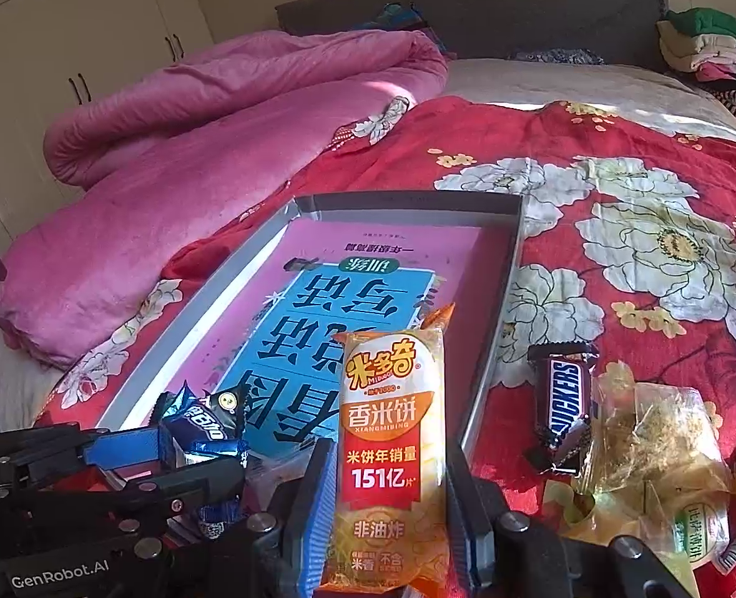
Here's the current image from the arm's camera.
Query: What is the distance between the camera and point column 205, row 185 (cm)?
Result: 43.2 cm
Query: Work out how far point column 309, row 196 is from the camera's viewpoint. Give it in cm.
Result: 37.5 cm
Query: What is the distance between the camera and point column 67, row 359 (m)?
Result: 0.337 m
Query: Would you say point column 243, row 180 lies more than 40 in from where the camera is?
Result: No
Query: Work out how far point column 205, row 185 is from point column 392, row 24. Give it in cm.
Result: 180.0 cm
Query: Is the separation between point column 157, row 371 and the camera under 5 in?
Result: No
